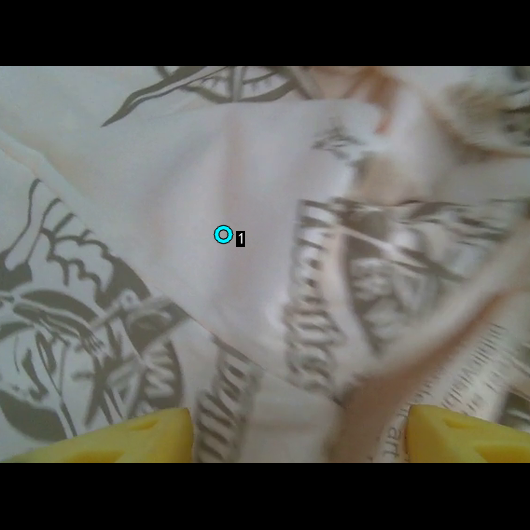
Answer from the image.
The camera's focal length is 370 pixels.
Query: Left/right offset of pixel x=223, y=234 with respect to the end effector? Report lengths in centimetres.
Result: 2.3 cm to the left.
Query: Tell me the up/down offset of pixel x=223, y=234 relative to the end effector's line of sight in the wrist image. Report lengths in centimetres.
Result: 3.9 cm up.
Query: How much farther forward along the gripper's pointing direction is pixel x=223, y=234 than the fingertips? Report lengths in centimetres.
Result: Around 4.0 cm.
